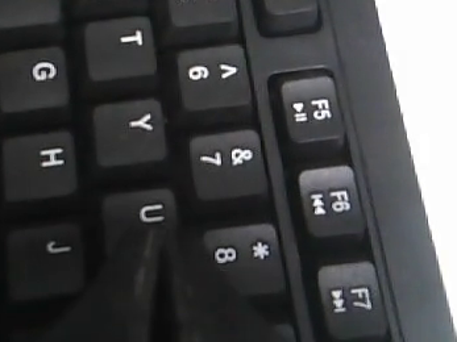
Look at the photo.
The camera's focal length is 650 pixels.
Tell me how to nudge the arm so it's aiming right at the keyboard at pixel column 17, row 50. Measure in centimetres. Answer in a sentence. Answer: You point straight at the keyboard after moving 3.0 cm to the left and 4.0 cm up.
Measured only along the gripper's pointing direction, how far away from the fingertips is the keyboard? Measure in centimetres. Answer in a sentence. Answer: The axial distance from the jaws to the keyboard is 3.7 cm.
